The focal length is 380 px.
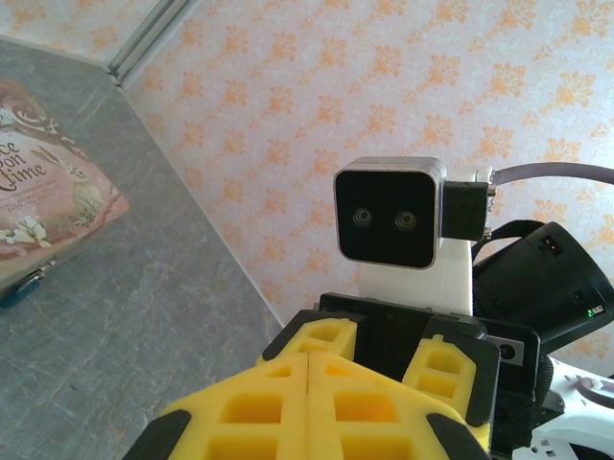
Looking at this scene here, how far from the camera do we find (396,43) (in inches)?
24.17

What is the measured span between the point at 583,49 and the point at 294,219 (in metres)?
0.523

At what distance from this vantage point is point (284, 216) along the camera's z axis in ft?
2.406

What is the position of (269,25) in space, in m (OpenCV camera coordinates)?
(-0.060, -0.370, 0.674)

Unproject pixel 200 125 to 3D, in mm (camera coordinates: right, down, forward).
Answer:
(-205, -213, 756)

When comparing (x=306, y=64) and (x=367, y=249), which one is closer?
(x=367, y=249)

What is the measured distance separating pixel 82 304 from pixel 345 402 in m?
0.418

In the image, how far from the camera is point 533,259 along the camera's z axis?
0.663 feet

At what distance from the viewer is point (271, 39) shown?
677 millimetres

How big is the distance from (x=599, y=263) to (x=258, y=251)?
58.9 centimetres

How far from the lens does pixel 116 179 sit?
55.6 cm

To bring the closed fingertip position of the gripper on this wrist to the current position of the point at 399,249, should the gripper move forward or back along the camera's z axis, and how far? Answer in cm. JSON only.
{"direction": "forward", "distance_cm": 5.8}

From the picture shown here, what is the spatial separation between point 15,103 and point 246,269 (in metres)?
0.487

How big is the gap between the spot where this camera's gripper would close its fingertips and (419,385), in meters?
0.041

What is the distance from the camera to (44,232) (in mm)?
322

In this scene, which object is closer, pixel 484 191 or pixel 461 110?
pixel 484 191

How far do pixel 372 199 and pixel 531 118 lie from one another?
1.835 feet

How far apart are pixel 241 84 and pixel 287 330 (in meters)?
0.658

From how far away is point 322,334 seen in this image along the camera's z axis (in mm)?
143

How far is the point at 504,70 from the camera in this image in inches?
22.64

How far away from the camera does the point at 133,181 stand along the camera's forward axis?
1.925 feet

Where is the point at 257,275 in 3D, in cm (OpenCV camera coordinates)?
(-9.2, 9.1, 77.4)

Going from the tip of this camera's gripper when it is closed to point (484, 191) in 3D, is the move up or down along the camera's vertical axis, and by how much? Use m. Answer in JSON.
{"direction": "up", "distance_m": 0.049}

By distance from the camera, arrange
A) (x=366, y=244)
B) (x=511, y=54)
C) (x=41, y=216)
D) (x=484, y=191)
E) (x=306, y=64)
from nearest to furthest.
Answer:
(x=484, y=191) → (x=366, y=244) → (x=41, y=216) → (x=511, y=54) → (x=306, y=64)

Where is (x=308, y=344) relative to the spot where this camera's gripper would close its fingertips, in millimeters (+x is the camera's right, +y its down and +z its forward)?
(1, 6, 41)

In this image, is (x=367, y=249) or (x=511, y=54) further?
(x=511, y=54)

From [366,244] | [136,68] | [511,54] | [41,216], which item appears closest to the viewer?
[366,244]
